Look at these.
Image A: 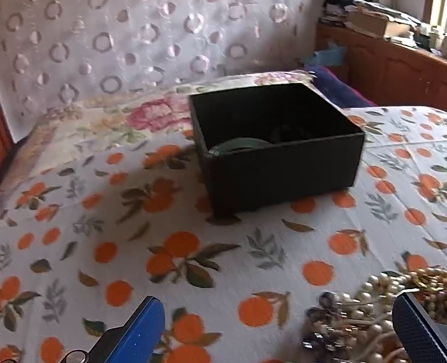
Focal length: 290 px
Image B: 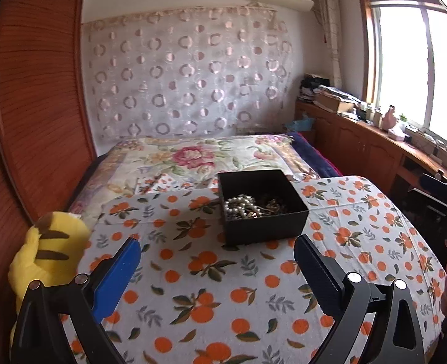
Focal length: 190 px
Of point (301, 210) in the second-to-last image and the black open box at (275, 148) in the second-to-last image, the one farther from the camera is point (301, 210) in the second-to-last image.
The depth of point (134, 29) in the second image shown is 1374 mm.
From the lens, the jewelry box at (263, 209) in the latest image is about 321 mm away.
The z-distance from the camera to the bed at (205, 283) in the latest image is 229 mm.
